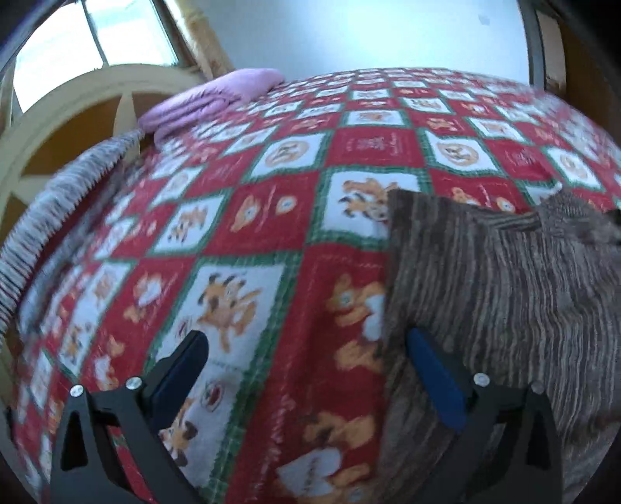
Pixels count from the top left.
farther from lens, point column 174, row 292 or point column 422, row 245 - point column 174, row 292
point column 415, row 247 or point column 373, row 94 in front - point column 415, row 247
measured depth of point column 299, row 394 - 3.8 inches
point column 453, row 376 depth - 2.5 inches
